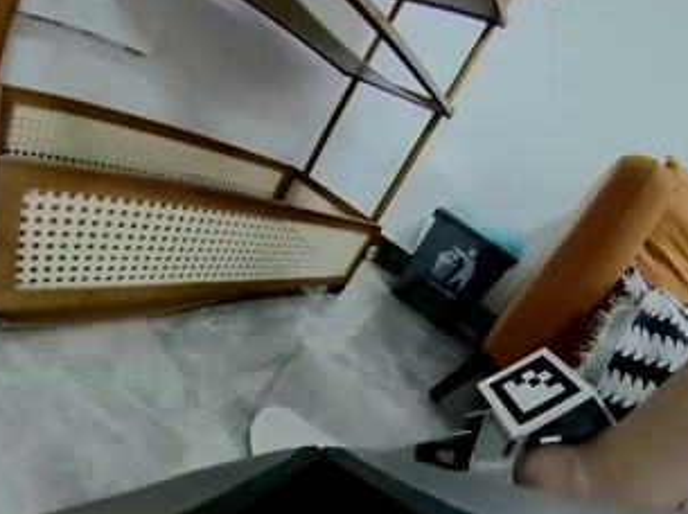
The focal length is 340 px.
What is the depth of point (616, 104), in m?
0.807
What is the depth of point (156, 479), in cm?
26.0
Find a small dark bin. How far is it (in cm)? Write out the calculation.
Location: (454, 267)
Edge pixels: (416, 250), (481, 294)
Span in pixels = √((481 - 416)² + (294 - 250)²) = 78 px
Real span ≈ 22.6 cm
Depth = focal length × real span / span in pixels = 340 × 22.6 / 78 = 98.5 cm
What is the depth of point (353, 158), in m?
1.017
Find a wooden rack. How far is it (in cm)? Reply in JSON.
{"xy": [80, 208], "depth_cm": 26.4}
